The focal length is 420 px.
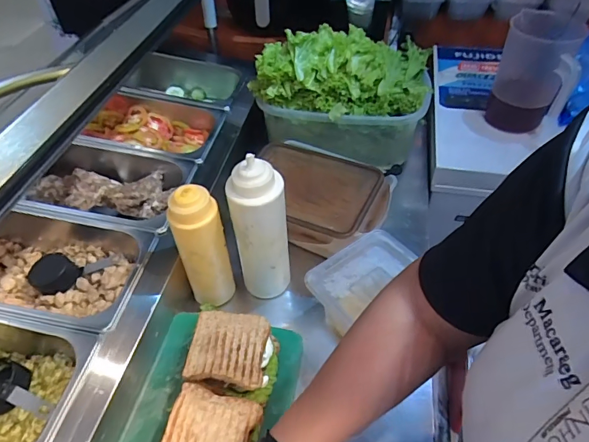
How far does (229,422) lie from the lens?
1.585ft

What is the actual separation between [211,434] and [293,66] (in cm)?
64.0

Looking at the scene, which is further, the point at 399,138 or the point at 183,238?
the point at 399,138

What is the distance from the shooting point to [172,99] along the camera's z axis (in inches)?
35.88

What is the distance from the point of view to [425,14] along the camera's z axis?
1.176m

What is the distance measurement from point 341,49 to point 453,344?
2.031ft

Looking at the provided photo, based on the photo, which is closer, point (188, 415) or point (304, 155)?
point (188, 415)

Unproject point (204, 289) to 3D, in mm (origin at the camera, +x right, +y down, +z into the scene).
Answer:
(-143, 108, 669)

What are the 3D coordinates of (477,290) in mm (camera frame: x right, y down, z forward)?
(160, 61, 367)

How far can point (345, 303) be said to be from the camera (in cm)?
59.2

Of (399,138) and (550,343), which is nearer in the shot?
(550,343)

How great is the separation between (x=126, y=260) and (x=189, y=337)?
0.164m

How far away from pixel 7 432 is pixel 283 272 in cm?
40.8

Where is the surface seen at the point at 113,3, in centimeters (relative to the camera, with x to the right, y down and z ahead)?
(-47.2, -56.9, 110.2)

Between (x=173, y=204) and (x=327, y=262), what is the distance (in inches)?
9.26

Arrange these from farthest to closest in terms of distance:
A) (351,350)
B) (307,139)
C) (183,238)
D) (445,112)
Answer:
(445,112) → (307,139) → (183,238) → (351,350)

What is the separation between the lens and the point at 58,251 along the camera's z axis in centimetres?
70.4

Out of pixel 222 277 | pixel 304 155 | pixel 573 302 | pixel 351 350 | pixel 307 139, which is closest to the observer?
pixel 573 302

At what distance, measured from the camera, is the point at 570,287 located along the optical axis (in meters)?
0.230

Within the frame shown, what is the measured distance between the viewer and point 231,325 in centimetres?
56.4

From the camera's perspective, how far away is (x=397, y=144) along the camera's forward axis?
851 millimetres

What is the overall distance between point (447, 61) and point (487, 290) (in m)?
0.952

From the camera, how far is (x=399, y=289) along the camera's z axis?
40.2cm
